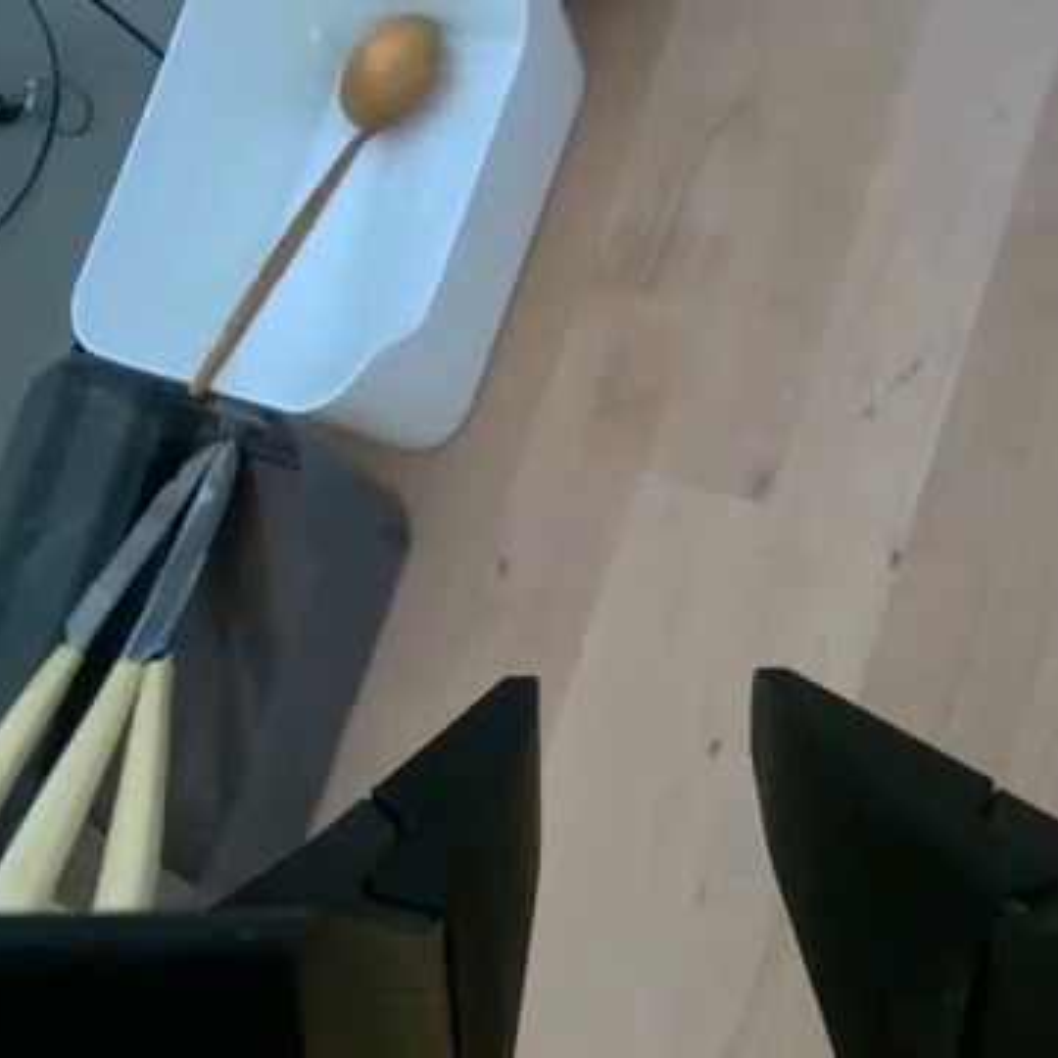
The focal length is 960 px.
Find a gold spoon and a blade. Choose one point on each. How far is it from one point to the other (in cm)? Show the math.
Gold spoon: at (395, 69), depth ≈ 39.2 cm
Blade: at (139, 545), depth ≈ 37.7 cm
Offset in the image plane ≈ 22.1 cm
Depth offset = 39.2 - 37.7 = 1.5 cm
Total distance = √(offset in the image plane² + depth offset²) = √(22.1² + 1.5²) = 22.2 cm
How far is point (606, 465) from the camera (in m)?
0.349
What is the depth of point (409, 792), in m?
0.075
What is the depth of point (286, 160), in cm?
41.7
